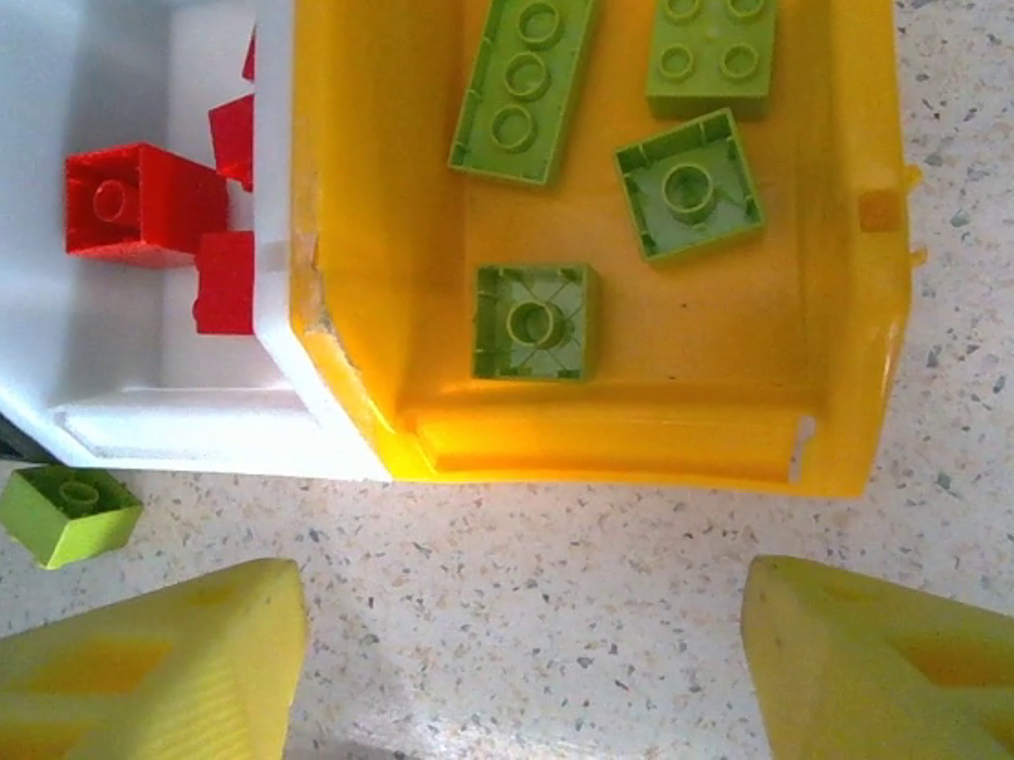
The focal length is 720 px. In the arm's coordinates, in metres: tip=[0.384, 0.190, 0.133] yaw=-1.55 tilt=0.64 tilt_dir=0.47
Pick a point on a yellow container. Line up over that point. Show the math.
Yellow container: at (656, 451)
Where the gripper would land: (650, 488)
Offset right in the image ≈ 0.007 m
Offset up in the image ≈ 0.014 m
Image right, in the arm's axes = (cos(yaw), sin(yaw)) = (cos(-1.55), sin(-1.55)) = (0.021, -1.000)
Image up, in the arm's axes = (-sin(yaw), cos(yaw)) = (1.000, 0.021)
Move = offset right × image right + offset up × image up = 0.007 × (0.021, -1.000) + 0.014 × (1.000, 0.021) = (0.014, -0.007) m
Target = tip + move = (0.384, 0.190) + (0.014, -0.007) = (0.398, 0.183) m
Length of the move = √(0.014² + (-0.007)²) = 0.016 m
Lined up already (within 0.02 m)? 0.016 < 0.02, so yes
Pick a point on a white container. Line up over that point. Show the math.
White container: at (163, 420)
Where the gripper would land: (650, 488)
Offset right in the image ≈ -0.135 m
Offset up in the image ≈ 0.022 m
Image right, in the arm's axes = (cos(yaw), sin(yaw)) = (cos(-1.55), sin(-1.55)) = (0.021, -1.000)
Image up, in the arm's axes = (-sin(yaw), cos(yaw)) = (1.000, 0.021)
Move = offset right × image right + offset up × image up = -0.135 × (0.021, -1.000) + 0.022 × (1.000, 0.021) = (0.019, 0.135) m
Target = tip + move = (0.384, 0.190) + (0.019, 0.135) = (0.403, 0.325) m
Length of the move = √(0.019² + 0.135²) = 0.136 m
Lined up already (within 0.02 m)? 0.136 ≥ 0.02, so no
